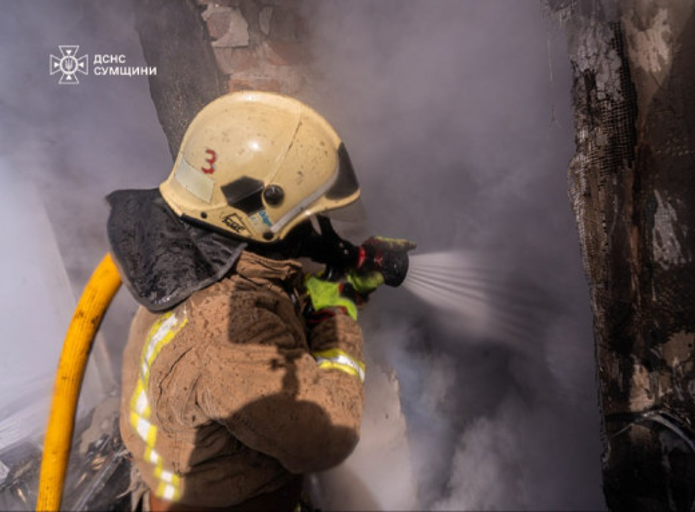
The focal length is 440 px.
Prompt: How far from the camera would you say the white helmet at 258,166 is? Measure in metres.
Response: about 0.673 metres

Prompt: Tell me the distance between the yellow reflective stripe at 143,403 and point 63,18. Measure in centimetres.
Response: about 85.9 centimetres

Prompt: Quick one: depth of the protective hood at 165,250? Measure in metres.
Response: about 0.653 metres

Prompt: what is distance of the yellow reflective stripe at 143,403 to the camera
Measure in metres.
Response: about 0.715 metres

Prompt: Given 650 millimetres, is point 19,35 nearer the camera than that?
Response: no

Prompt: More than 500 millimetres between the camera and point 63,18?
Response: yes

